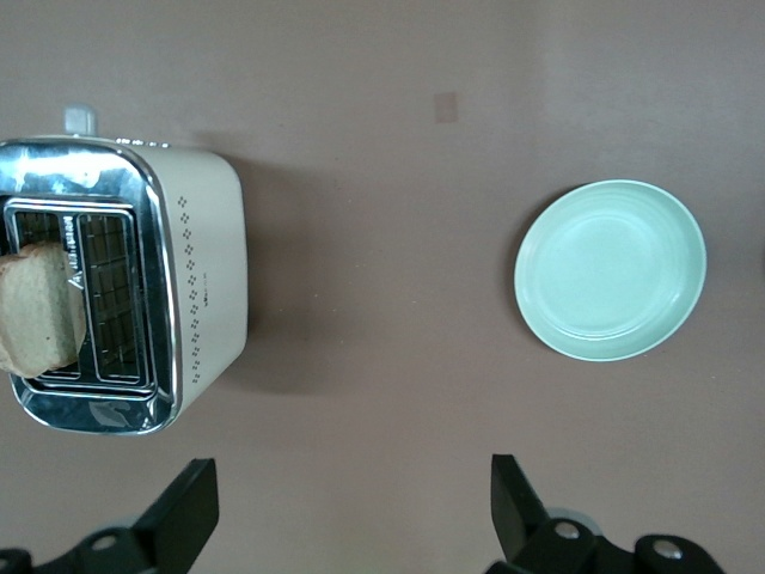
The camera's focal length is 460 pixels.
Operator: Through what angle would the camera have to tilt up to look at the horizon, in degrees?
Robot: 76
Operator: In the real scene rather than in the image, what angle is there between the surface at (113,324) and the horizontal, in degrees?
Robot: 86
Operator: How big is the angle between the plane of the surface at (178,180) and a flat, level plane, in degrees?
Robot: 90
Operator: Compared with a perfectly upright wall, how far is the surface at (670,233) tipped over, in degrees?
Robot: 72
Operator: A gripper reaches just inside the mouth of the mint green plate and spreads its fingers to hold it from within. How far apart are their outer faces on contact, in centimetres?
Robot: 18
